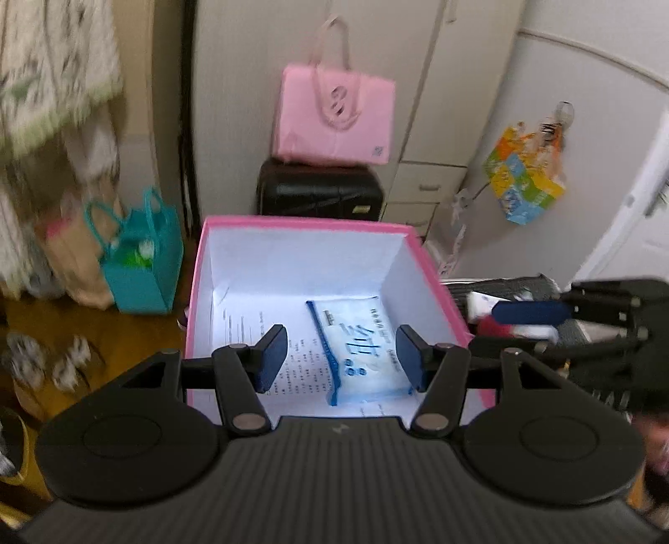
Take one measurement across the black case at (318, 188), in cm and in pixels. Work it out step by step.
Physical size ≈ 35.2 cm
Endpoints: (257, 186), (382, 192)
Apparent size = √((382 − 257)² + (192 − 186)²) = 125 px
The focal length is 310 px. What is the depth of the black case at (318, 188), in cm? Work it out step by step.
Depth = focal length × physical size / apparent size = 310 × 35.2 / 125 = 87.3 cm
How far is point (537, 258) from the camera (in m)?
0.876
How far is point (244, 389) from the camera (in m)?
0.073
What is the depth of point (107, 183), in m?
0.790
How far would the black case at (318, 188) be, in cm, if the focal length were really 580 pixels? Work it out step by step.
Depth = focal length × physical size / apparent size = 580 × 35.2 / 125 = 163.3 cm
